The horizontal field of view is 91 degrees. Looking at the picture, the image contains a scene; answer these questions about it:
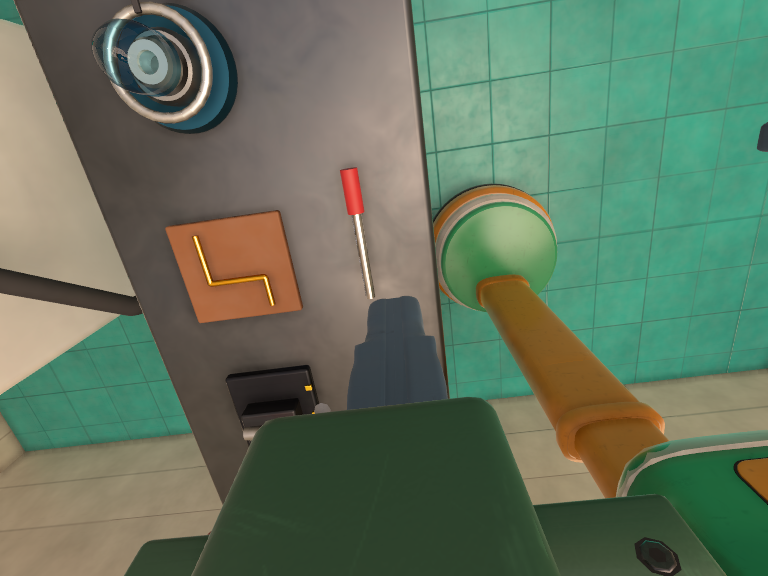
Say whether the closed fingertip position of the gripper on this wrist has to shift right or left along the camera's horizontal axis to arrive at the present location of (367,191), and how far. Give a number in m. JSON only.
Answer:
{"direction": "left", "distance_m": 0.024}

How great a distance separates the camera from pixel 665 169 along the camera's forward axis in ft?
4.086

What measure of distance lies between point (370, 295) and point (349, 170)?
154 mm

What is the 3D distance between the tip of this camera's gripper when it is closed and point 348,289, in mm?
328

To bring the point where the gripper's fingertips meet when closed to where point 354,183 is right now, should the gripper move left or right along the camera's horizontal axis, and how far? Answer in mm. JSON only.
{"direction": "left", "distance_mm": 38}

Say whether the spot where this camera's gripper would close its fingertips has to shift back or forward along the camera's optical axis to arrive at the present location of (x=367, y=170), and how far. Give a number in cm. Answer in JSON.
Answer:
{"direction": "forward", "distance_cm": 27.0}

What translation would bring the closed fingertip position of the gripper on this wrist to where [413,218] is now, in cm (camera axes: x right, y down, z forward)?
(3.0, -9.6, 29.0)

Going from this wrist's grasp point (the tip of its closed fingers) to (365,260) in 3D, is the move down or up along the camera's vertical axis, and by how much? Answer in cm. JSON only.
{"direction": "up", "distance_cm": 4.5}

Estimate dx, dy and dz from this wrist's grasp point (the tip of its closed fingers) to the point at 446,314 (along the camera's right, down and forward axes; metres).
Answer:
(0.232, 0.089, 1.275)

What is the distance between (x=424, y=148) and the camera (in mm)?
433

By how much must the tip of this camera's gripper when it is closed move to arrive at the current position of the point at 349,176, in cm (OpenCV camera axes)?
(-4.3, -13.5, 25.2)

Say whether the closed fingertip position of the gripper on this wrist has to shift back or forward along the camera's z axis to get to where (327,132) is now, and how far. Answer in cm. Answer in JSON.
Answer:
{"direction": "forward", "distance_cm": 25.5}

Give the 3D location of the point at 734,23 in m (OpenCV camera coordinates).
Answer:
(1.012, -0.763, 1.097)

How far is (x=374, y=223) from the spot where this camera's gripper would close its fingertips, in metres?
0.306

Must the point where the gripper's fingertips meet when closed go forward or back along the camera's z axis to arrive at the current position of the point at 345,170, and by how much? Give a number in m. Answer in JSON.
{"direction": "forward", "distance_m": 0.249}

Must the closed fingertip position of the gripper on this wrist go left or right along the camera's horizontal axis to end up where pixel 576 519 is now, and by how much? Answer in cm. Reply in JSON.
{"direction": "right", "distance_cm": 2.2}

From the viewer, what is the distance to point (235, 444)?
0.588 metres

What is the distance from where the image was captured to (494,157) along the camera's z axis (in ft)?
4.052
